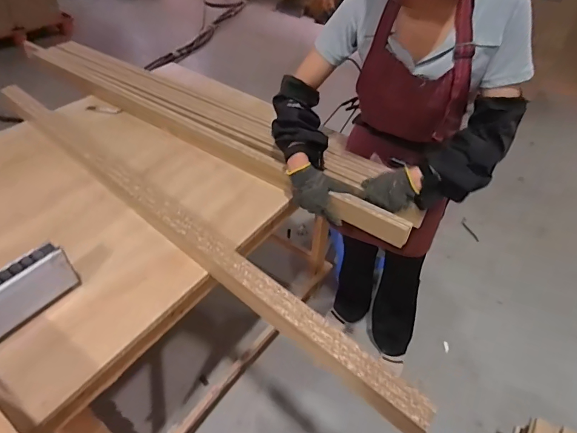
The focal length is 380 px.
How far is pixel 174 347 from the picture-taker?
139.1 centimetres

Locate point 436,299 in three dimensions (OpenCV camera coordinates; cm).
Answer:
(64.4, 36.1, 167.6)

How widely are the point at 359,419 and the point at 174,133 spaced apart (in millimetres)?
1081

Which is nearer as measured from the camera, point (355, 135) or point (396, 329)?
point (355, 135)

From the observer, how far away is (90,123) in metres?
1.115

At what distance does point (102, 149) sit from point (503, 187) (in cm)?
190.5

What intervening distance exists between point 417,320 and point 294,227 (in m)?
0.706

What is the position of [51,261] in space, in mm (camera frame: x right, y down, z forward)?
(-404, 77, 655)

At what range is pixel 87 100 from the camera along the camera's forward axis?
1.224m

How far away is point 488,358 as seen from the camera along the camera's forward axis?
140.6cm

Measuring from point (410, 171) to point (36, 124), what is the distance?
1.015 m

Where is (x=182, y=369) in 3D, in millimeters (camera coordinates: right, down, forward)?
(-378, 544, 1365)

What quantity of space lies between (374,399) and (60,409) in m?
0.493

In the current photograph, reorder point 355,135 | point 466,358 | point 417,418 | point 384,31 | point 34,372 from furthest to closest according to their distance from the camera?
point 466,358, point 355,135, point 384,31, point 34,372, point 417,418

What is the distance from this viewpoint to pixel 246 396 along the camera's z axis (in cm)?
134.5

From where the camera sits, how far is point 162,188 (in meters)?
0.949

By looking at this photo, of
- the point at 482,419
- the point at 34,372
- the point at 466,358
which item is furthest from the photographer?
the point at 466,358

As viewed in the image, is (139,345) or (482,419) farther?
(482,419)

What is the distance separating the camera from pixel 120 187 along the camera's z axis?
887 mm

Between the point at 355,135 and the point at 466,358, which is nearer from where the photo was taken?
the point at 355,135

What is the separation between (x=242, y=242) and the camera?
0.842 metres

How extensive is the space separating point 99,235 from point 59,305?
0.170m

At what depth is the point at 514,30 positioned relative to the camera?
0.700m
